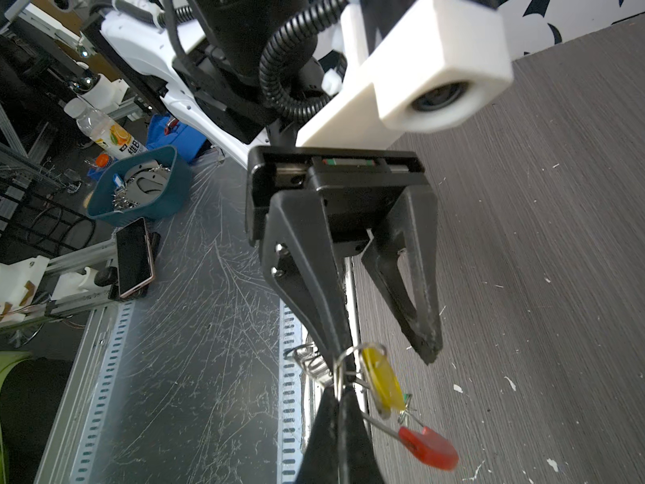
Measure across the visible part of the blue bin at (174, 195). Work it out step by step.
Physical size ~ 26.3 cm
Edge pixels: (87, 205), (191, 173)
Size in pixels = sqrt((191 - 87)**2 + (205 - 173)**2) = 109 px
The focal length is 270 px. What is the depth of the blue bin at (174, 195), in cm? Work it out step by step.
Distance from the camera = focal length * physical size / size in pixels = 270 * 26.3 / 109 = 65.1 cm
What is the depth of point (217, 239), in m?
0.562
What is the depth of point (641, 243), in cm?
34.1
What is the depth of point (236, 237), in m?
0.549
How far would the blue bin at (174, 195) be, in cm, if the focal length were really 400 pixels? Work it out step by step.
Distance from the camera = focal length * physical size / size in pixels = 400 * 26.3 / 109 = 96.5 cm
